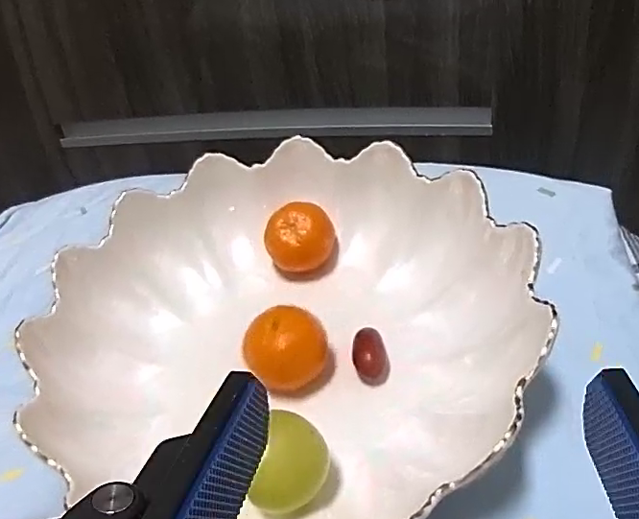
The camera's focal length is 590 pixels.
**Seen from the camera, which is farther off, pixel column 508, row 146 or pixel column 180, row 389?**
It's pixel column 508, row 146.

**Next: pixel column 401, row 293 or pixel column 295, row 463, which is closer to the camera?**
pixel column 295, row 463

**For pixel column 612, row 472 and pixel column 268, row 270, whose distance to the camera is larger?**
Pixel column 268, row 270 is further.

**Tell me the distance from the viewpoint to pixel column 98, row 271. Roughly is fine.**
0.36 metres or so.

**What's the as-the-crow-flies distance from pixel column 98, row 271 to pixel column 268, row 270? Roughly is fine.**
approx 0.11 metres

